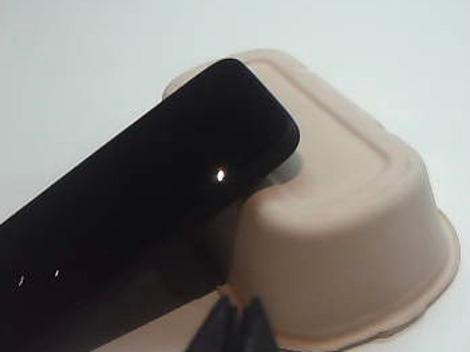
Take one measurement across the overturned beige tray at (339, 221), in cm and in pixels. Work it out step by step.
Real span ≈ 11.9 cm
Opposite edges: (341, 349), (349, 99)
Span in pixels = √((349 − 341)² + (349 − 99)²) = 250 px
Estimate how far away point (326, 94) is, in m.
0.320
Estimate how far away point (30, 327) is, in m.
0.238
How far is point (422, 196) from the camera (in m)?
0.269
